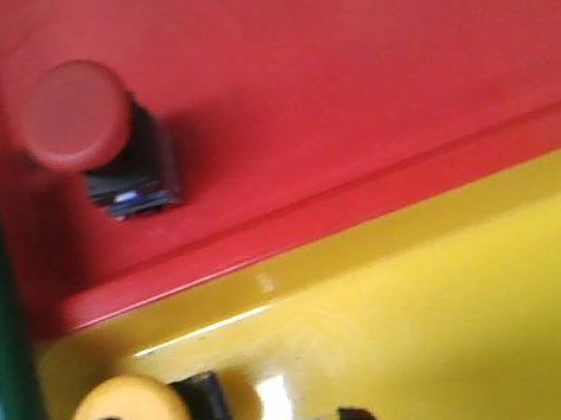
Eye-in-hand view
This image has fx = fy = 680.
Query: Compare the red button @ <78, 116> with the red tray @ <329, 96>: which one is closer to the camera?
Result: red button
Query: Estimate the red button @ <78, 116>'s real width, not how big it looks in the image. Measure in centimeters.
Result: 3.6
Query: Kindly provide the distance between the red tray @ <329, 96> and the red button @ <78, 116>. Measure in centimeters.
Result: 11.5
